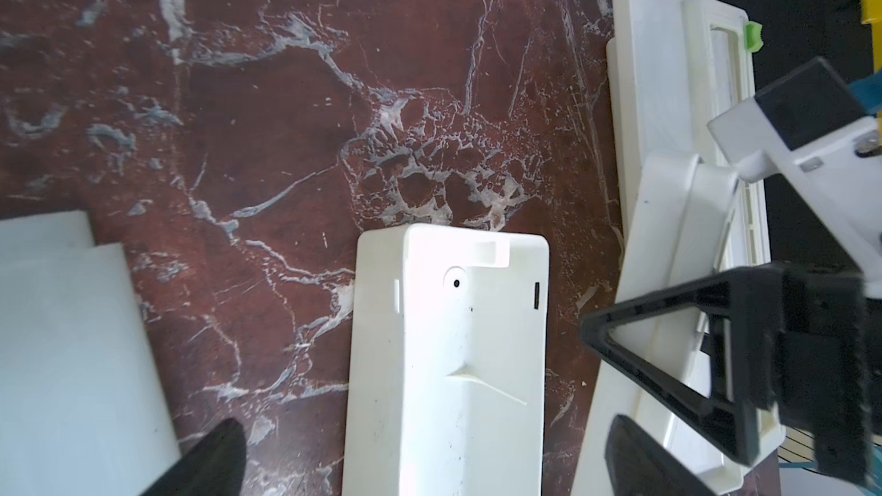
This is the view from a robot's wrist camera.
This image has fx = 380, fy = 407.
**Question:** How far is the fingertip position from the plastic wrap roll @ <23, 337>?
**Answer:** About 12.4 centimeters

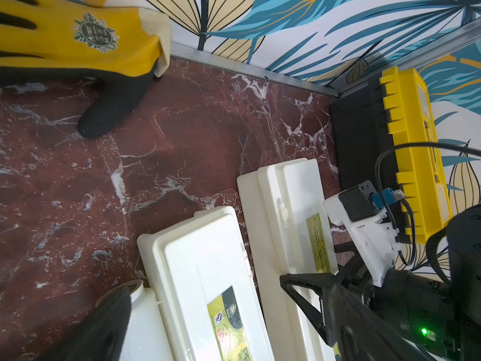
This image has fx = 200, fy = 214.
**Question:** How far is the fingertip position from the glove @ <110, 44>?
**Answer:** About 25.7 centimeters

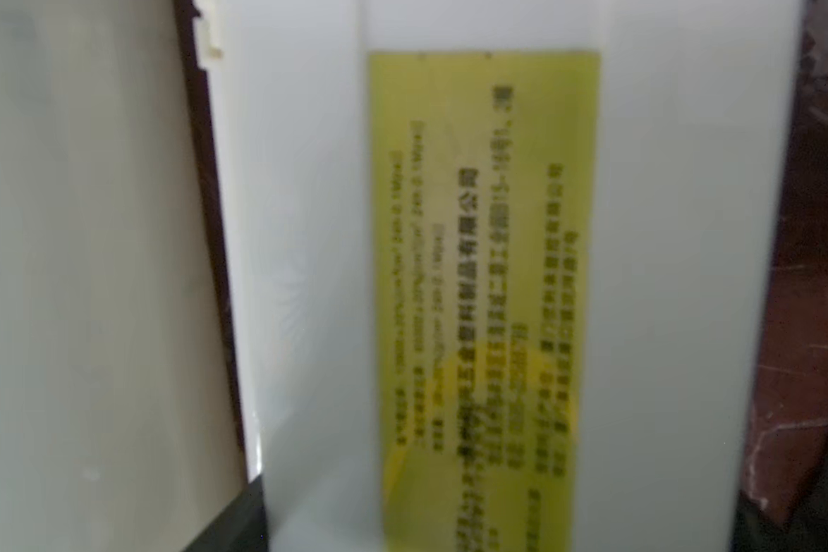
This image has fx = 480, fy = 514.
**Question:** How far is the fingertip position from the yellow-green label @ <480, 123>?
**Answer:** About 7.2 centimeters

